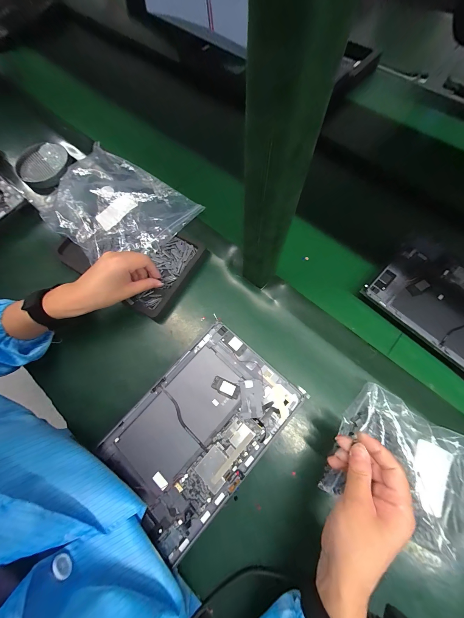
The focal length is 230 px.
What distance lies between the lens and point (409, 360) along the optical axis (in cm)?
35.3

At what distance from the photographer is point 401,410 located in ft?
1.042

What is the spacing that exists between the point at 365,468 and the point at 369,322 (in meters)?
0.213

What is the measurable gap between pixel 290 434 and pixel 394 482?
0.123 metres

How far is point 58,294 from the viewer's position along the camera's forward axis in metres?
0.317

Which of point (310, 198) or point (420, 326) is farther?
point (310, 198)

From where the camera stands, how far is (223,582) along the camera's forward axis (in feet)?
0.909

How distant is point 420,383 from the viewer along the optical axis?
33.8cm

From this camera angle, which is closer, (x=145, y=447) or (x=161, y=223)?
(x=145, y=447)

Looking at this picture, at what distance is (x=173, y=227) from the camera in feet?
1.340

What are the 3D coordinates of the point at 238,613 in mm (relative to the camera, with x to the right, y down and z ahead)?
(7, 352, 266)

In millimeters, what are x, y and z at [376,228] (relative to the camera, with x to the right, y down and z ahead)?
(519, -291, 827)

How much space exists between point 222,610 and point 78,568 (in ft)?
0.599

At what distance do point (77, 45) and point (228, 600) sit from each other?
1.210m

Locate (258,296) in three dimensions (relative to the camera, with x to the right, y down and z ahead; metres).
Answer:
(0.044, -0.020, 0.383)

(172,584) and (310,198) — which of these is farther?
(310,198)

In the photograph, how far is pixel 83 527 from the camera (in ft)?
0.709

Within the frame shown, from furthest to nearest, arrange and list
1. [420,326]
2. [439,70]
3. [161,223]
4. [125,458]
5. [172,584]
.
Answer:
1. [439,70]
2. [161,223]
3. [420,326]
4. [125,458]
5. [172,584]

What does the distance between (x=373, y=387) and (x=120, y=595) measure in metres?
0.346

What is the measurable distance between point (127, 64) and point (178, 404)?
3.134 ft

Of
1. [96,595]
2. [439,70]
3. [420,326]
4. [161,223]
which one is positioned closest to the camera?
[96,595]

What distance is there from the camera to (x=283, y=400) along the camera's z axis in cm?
31.1

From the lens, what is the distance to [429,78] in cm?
56.2
